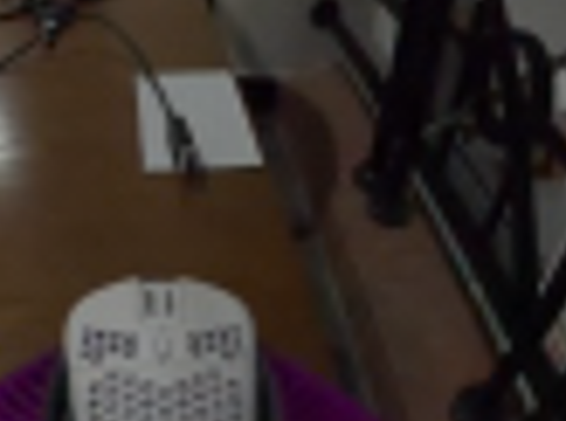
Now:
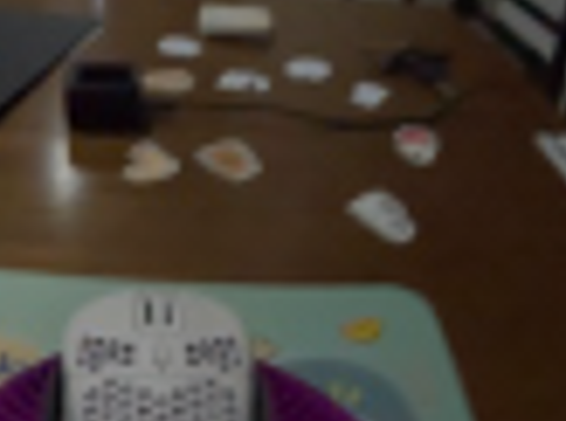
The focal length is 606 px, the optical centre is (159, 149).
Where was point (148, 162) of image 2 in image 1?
out of view
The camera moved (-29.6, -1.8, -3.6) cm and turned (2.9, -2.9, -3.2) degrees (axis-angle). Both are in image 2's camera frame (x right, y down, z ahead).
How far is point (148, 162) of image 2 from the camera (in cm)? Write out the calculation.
Same point in image 1: out of view, so can't triangulate
Estimated depth ~ 37.7 cm
